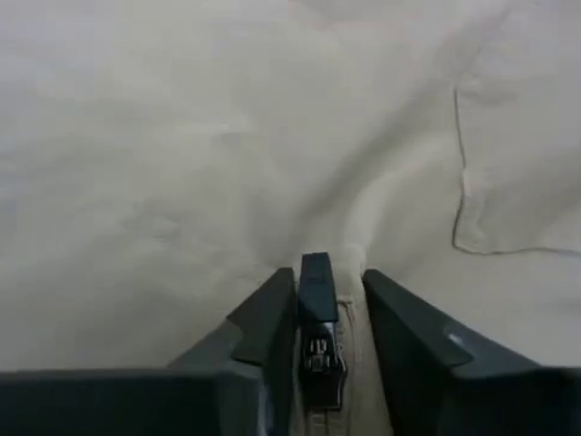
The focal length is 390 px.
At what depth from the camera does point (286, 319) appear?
3.20 inches

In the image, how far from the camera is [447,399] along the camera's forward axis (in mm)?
58

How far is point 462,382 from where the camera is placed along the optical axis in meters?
0.054

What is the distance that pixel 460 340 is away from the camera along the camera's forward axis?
0.065 meters

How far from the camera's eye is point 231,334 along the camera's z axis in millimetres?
69

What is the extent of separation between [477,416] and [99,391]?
45 mm

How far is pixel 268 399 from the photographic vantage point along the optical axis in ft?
0.203

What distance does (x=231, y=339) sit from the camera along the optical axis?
0.221 feet

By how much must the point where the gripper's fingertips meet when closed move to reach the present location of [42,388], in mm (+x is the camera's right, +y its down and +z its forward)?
(-33, -5, -74)

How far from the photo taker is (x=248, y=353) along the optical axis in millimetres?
62

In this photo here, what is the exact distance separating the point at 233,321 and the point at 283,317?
0.034 ft

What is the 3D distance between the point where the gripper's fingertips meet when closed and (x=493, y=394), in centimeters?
6.4

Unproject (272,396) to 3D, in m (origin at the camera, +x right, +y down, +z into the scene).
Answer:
(-0.003, 0.030, 0.066)

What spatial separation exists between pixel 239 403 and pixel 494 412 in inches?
1.21

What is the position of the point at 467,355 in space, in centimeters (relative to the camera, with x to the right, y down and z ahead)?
(2.8, 2.1, 6.1)

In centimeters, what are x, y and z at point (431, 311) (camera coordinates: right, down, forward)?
(2.8, 1.9, 7.8)

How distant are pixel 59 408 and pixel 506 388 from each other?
0.047m

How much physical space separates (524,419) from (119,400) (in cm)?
4.2

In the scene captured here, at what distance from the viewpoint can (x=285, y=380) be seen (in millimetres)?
80
